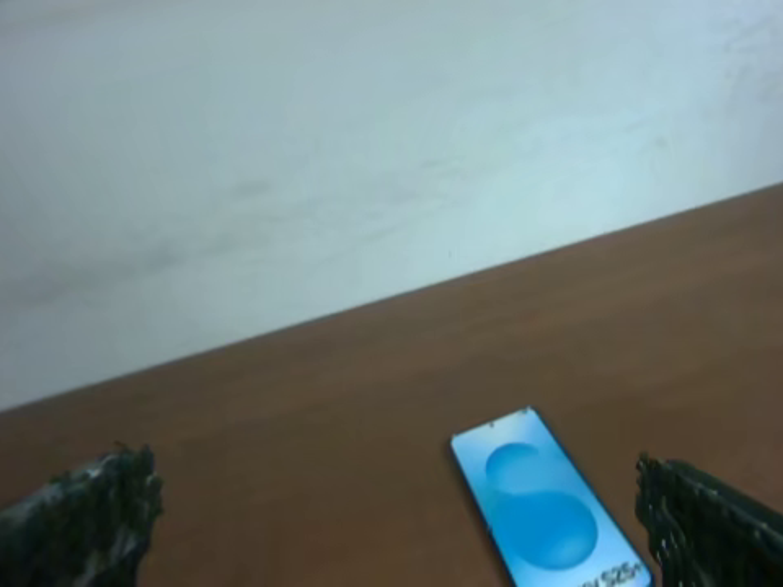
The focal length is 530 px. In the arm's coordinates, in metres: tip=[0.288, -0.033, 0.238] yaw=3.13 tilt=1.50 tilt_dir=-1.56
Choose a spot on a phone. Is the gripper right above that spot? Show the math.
Phone: at (561, 543)
Going straight down, the gripper lands: below the picture
Error right in the picture ≈ 0.040 m
Error up in the picture ≈ 0.139 m
Picture right, in the arm's axes = (cos(yaw), sin(yaw)) = (cos(3.13), sin(3.13)) = (-1.000, 0.012)
Picture up, in the arm's axes = (-sin(yaw), cos(yaw)) = (-0.012, -1.000)
Move = error right × picture right + error up × picture up = 0.040 × (-1.000, 0.012) + 0.139 × (-0.012, -1.000) = (-0.042, -0.139) m
Goal = tip + move = (0.288, -0.033) + (-0.042, -0.139) = (0.246, -0.172) m
Length of the move = √((-0.042)² + (-0.139)²) = 0.145 m
Lined up (within 0.02 m)? 0.145 ≥ 0.02, so no
